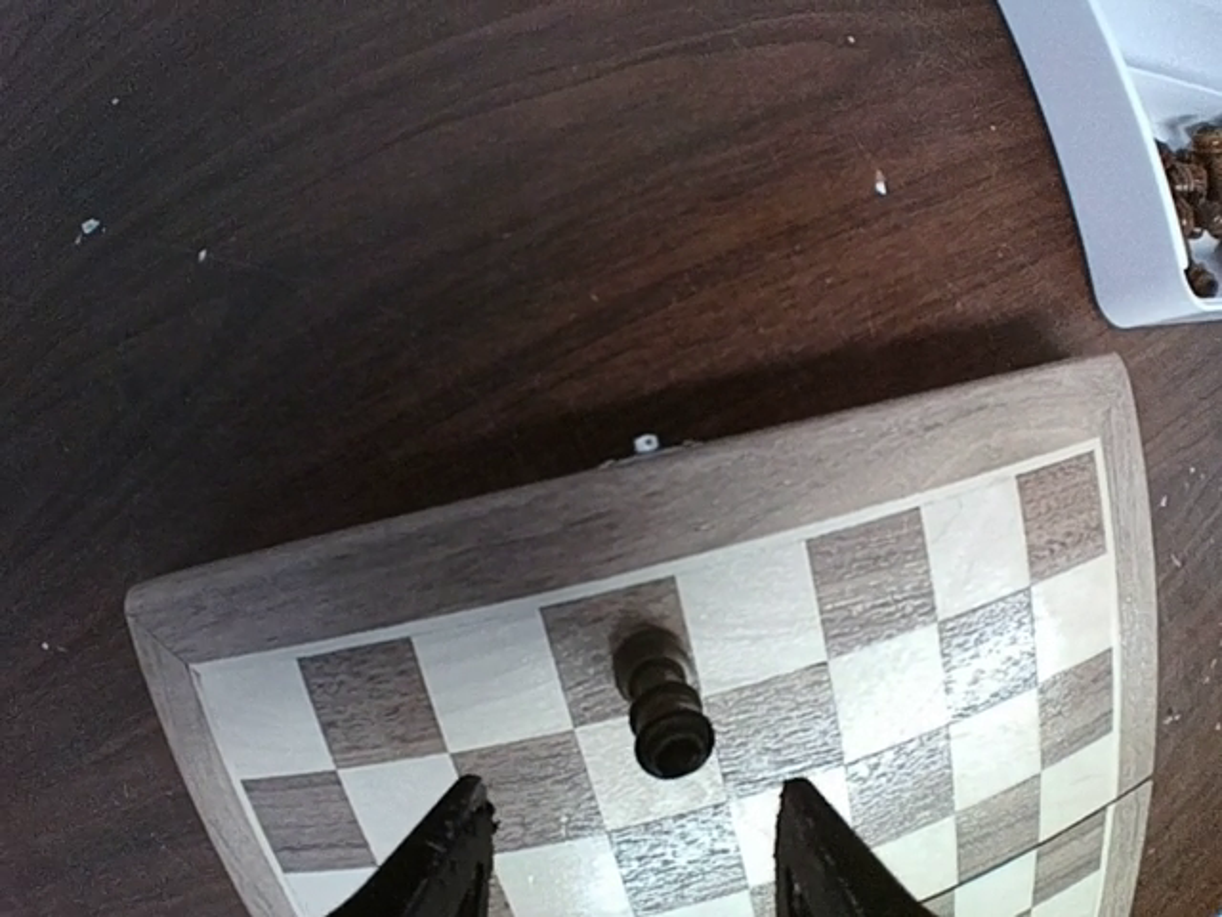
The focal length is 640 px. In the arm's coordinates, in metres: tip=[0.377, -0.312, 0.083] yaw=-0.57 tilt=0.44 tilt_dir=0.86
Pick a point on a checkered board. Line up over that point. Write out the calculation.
Checkered board: pixel (909, 654)
Where the gripper would land: (622, 711)
Offset right in the image: about 0.071 m
Offset up in the image: about 0.010 m
Image right, in the arm's axes = (cos(yaw), sin(yaw)) = (cos(-0.57), sin(-0.57)) = (0.842, -0.540)
Image up, in the arm's axes = (-sin(yaw), cos(yaw)) = (0.540, 0.842)
Move = offset right * image right + offset up * image up = 0.071 * (0.842, -0.540) + 0.010 * (0.540, 0.842) = (0.065, -0.030) m
Goal = tip + move = (0.377, -0.312) + (0.065, -0.030) = (0.442, -0.342) m
Length of the move = sqrt(0.065^2 + (-0.030)^2) = 0.072 m
Already lined up (within 0.02 m)? 0.072 >= 0.02, so no
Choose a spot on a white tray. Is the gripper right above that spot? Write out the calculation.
White tray: pixel (1127, 71)
Where the gripper would land: (622, 711)
Offset right in the image: about 0.151 m
Offset up in the image: about 0.176 m
Image right, in the arm's axes = (cos(yaw), sin(yaw)) = (cos(-0.57), sin(-0.57)) = (0.842, -0.540)
Image up, in the arm's axes = (-sin(yaw), cos(yaw)) = (0.540, 0.842)
Move = offset right * image right + offset up * image up = 0.151 * (0.842, -0.540) + 0.176 * (0.540, 0.842) = (0.222, 0.067) m
Goal = tip + move = (0.377, -0.312) + (0.222, 0.067) = (0.599, -0.245) m
Length of the move = sqrt(0.222^2 + 0.067^2) = 0.232 m
Lined up (within 0.02 m)? 0.232 >= 0.02, so no
